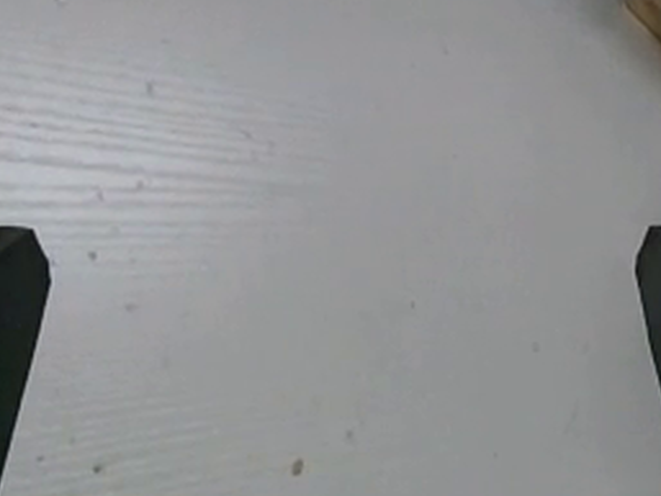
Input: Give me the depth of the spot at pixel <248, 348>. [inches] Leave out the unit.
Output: 13.5
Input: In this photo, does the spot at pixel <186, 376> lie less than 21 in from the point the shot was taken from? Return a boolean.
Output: true
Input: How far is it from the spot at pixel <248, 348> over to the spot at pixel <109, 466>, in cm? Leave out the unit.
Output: 6.0
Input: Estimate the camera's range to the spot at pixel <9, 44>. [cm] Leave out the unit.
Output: 31.0
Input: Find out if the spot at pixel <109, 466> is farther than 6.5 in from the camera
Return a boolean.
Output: true
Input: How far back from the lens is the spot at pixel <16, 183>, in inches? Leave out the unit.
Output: 12.0
